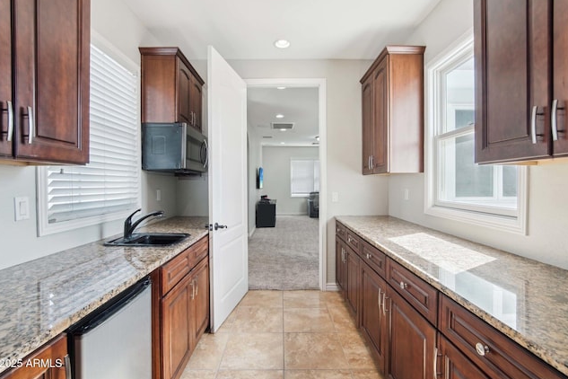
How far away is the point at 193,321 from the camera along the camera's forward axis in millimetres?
1863

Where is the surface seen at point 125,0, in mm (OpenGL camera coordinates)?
(-1262, 1501, -2082)

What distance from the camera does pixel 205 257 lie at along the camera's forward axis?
2145 mm

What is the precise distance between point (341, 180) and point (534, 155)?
7.01ft

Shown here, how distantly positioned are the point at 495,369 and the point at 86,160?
180 centimetres

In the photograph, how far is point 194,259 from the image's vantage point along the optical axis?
190 centimetres

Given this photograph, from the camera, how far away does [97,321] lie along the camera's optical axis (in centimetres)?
92

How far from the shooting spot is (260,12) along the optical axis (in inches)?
86.9

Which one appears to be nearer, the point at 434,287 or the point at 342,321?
the point at 434,287

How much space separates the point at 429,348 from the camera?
3.68 ft

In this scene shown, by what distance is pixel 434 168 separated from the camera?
2259 millimetres

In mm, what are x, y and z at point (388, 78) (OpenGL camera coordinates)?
(926, 976, -2305)

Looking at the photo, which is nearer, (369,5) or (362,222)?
(369,5)

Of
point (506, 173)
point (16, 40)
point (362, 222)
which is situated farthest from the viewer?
point (362, 222)

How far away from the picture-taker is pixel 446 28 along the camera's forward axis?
2007 millimetres

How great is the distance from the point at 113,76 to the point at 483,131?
7.95ft

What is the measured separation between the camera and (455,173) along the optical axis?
7.01 ft

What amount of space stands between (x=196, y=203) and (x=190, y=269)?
1.36 metres

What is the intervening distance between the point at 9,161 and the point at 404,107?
2579mm

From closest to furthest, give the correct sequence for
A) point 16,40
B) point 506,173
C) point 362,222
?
point 16,40 < point 506,173 < point 362,222

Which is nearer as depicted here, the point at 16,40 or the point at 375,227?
the point at 16,40

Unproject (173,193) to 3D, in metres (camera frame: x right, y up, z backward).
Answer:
(-1.27, -0.05, -3.01)

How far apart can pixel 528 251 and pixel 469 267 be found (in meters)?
0.42
